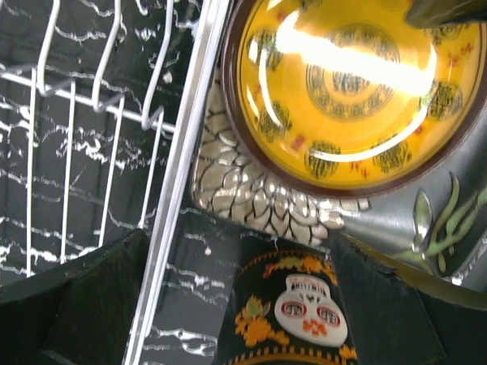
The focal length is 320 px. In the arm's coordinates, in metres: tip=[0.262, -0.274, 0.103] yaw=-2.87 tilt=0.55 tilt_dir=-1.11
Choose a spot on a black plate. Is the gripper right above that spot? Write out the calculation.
Black plate: pixel (252, 195)
Where the gripper would land: (255, 190)
Offset right in the image: about -0.002 m
Offset up in the image: about -0.004 m
Image right, in the arm's axes = (cos(yaw), sin(yaw)) = (cos(-2.87), sin(-2.87)) = (-0.963, -0.268)
Image up, in the arm's axes = (-sin(yaw), cos(yaw)) = (0.268, -0.963)
Move = offset right * image right + offset up * image up = -0.002 * (-0.963, -0.268) + (-0.004) * (0.268, -0.963) = (0.001, 0.004) m
Goal = tip + move = (0.262, -0.274) + (0.001, 0.004) = (0.263, -0.270) m
Distance to move = sqrt(0.001^2 + 0.004^2) = 0.004 m
Lined up (within 0.02 m)? 0.004 < 0.02, so yes
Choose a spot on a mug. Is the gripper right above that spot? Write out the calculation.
Mug: pixel (294, 317)
Where the gripper would land: (255, 190)
Offset right in the image: about 0.029 m
Offset up in the image: about -0.056 m
Image right, in the arm's axes = (cos(yaw), sin(yaw)) = (cos(-2.87), sin(-2.87)) = (-0.963, -0.268)
Image up, in the arm's axes = (-sin(yaw), cos(yaw)) = (0.268, -0.963)
Move = offset right * image right + offset up * image up = 0.029 * (-0.963, -0.268) + (-0.056) * (0.268, -0.963) = (-0.043, 0.046) m
Goal = tip + move = (0.262, -0.274) + (-0.043, 0.046) = (0.219, -0.228) m
Distance to move = sqrt((-0.043)^2 + 0.046^2) = 0.063 m
Lined up (within 0.02 m)? 0.063 >= 0.02, so no
